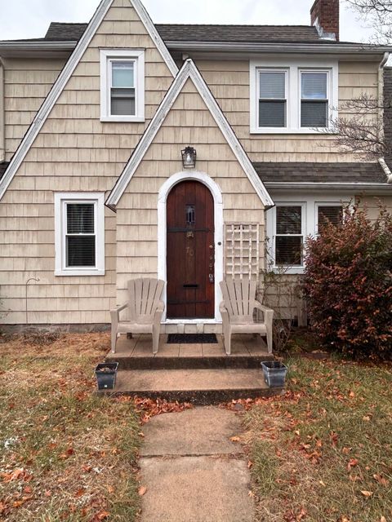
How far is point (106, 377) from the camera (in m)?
3.92
